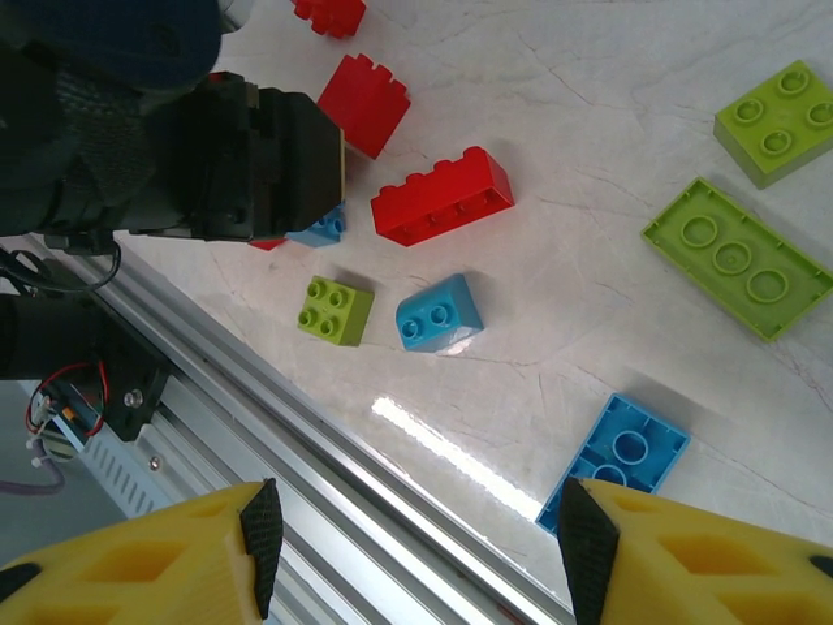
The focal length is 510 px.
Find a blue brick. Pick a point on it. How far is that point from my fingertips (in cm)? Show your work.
Where the fingertips would meet: at (418, 507), depth ≈ 9.3 cm
Blue brick: at (435, 318), depth ≈ 23.7 cm
Forward = object depth - fingertip depth = 23.7 - 9.3 = 14.4 cm
Right of the fingertips ≈ 1.0 cm
Down from the fingertips ≈ -3.3 cm
Straight-line distance = sqrt(forward^2 + right^2 + down^2) = sqrt(14.4^2 + 1.0^2 + (-3.3)^2) = 14.8 cm
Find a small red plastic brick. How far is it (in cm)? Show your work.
Pixel: (466, 189)
Opposite edges: (376, 221), (504, 171)
Apparent size = sqrt((504 - 376)^2 + (221 - 171)^2) = 137 px
Physical size ≈ 6.7 cm
Depth = focal length * physical size / apparent size = 510 * 6.7 / 137 = 24.9 cm
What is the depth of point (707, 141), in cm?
21.6
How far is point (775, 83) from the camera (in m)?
0.190
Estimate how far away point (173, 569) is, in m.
0.061
